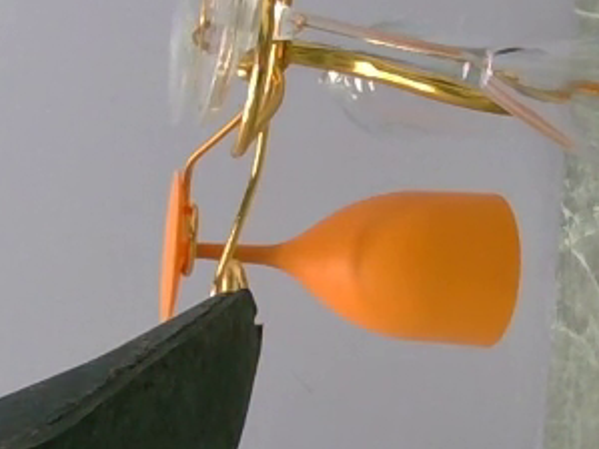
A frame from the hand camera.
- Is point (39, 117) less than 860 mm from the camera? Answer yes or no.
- Yes.
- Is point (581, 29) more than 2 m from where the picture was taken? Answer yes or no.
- No.
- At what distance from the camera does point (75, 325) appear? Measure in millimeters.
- ~685 mm.
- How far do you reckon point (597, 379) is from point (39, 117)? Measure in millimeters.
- ~462 mm.
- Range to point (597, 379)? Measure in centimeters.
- ~65.8 cm.
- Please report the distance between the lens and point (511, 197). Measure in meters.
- ~0.743 m.
